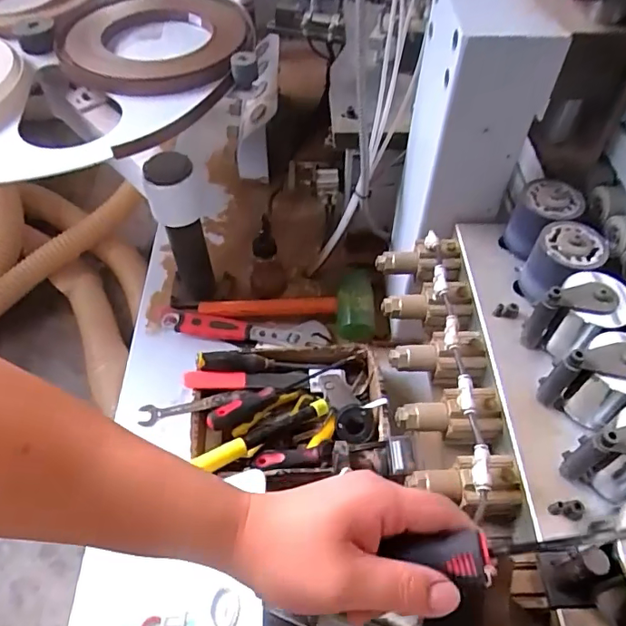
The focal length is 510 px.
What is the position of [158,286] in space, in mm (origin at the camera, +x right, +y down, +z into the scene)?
(-309, -53, 1019)

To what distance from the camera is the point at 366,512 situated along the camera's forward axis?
0.951 ft

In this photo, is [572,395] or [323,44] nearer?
[572,395]

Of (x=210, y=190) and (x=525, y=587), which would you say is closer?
(x=525, y=587)

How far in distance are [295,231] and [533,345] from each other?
2.365ft

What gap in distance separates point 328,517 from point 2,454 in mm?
183

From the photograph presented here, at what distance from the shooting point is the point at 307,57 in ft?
4.958

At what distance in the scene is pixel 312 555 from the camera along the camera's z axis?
0.919 feet

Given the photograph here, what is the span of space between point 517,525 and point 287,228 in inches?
33.37

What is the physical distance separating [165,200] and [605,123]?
808 millimetres

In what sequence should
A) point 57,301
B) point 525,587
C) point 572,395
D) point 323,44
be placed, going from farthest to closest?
point 57,301 > point 323,44 > point 572,395 > point 525,587

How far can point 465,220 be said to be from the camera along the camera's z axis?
686 millimetres

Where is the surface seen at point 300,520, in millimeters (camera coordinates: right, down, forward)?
(-7, 118, 290)

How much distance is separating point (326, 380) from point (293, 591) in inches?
21.36

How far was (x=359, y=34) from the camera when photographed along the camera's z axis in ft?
2.764

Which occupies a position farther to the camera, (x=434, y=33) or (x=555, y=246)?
(x=434, y=33)

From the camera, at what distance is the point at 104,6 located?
3.341 feet

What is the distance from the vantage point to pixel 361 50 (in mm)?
869

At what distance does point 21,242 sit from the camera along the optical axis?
71.33 inches

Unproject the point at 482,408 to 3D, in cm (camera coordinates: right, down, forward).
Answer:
(17.5, 9.9, 52.8)

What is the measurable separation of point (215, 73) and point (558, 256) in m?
0.628

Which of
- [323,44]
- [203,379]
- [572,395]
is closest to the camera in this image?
[572,395]

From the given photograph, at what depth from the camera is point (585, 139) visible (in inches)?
24.15
